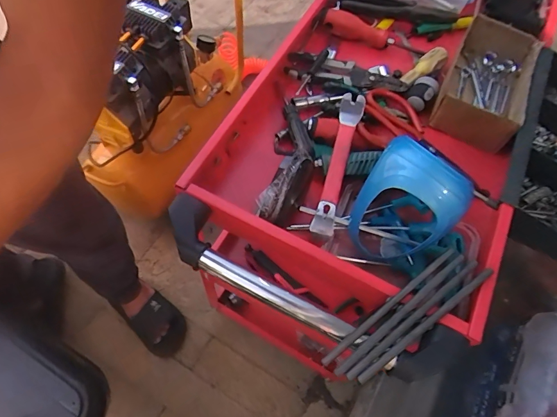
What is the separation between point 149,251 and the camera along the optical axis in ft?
3.629

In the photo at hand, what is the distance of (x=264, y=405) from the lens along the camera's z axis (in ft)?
3.123

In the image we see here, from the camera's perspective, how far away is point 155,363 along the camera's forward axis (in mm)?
971

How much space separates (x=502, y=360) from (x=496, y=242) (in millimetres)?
338

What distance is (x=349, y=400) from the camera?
37.70 inches

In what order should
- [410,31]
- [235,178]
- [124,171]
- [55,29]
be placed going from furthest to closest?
1. [124,171]
2. [410,31]
3. [235,178]
4. [55,29]

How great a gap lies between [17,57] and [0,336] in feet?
2.195

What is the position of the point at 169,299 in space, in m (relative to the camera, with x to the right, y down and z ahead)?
(-0.299, 0.248, 1.056)

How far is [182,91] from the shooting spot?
3.028 feet

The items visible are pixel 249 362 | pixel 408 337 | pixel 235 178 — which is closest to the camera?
pixel 408 337

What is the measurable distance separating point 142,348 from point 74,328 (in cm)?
17.9

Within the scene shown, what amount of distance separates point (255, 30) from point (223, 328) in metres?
1.161

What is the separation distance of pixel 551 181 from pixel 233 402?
826mm

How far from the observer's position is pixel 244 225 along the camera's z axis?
42.3 centimetres

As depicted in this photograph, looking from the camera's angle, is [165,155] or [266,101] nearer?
[266,101]

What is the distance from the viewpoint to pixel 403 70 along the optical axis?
60.1 cm

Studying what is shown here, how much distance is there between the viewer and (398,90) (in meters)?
0.562

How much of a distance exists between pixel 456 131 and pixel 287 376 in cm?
72.7

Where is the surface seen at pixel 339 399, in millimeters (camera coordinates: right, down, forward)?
(149, 471, 961)

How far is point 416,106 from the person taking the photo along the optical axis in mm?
548

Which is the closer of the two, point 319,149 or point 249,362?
point 319,149

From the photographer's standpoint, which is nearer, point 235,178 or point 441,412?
point 235,178

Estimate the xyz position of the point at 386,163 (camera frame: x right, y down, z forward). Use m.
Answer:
(0.118, -0.049, 0.421)
